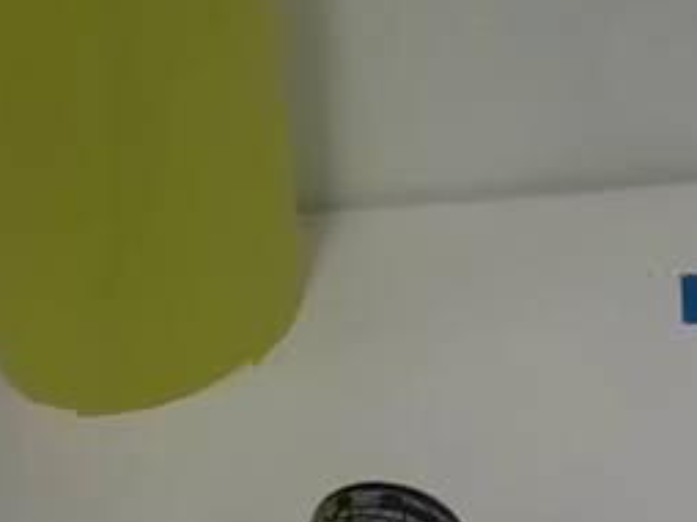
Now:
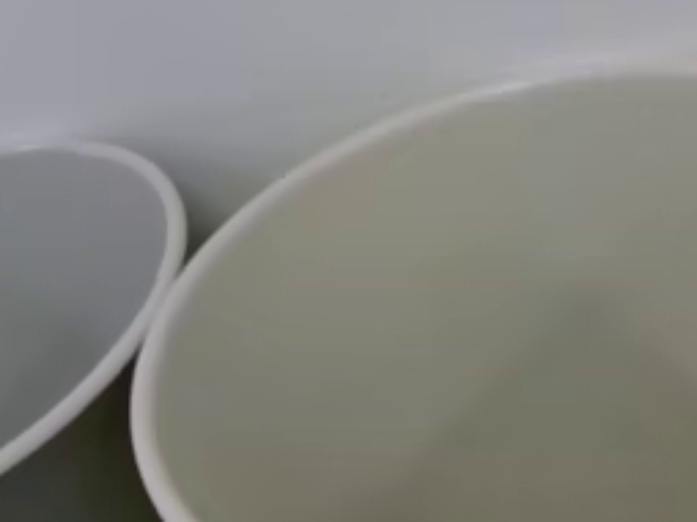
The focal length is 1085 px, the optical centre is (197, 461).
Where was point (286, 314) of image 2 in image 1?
out of view
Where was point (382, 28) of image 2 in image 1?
out of view
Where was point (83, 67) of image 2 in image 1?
out of view
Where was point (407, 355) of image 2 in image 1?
out of view
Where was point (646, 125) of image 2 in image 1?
out of view
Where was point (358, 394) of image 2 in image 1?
out of view
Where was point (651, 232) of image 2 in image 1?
out of view
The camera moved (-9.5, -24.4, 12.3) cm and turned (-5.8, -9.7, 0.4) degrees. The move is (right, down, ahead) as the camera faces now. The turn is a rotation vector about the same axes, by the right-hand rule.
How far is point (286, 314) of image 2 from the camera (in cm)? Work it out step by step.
In image 1: out of view, so can't triangulate
Estimated depth ~ 34.1 cm
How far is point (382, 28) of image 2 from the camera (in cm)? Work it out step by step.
In image 1: out of view, so can't triangulate
Estimated depth ~ 33.4 cm
